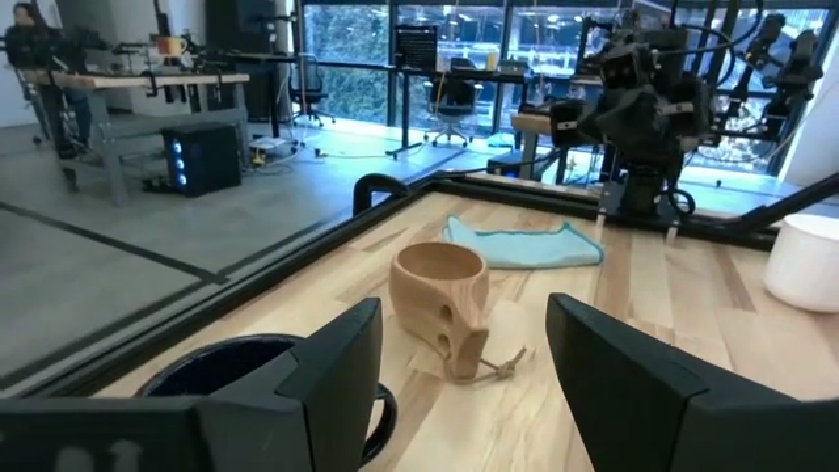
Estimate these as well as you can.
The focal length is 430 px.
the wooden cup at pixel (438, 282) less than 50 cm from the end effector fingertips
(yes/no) Yes.
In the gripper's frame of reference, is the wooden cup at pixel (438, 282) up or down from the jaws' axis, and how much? 9.8 cm down.
